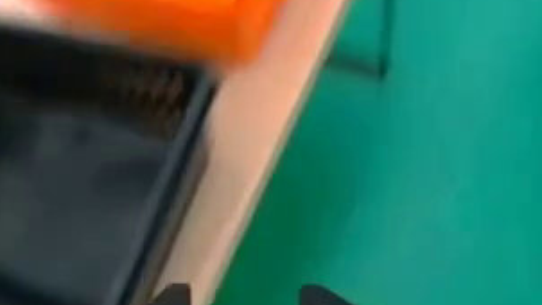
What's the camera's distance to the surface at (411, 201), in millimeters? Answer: The camera is 402 mm from the surface at (411, 201).
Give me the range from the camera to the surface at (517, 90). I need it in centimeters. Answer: That's 42.5 cm.
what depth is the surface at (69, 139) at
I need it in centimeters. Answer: Around 27.5 cm.
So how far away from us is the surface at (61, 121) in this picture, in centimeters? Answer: The surface at (61, 121) sits about 27.9 cm away.
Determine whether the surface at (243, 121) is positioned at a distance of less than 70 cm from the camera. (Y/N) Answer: Y
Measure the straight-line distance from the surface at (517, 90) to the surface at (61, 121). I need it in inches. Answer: Around 12.1 in, point to point.
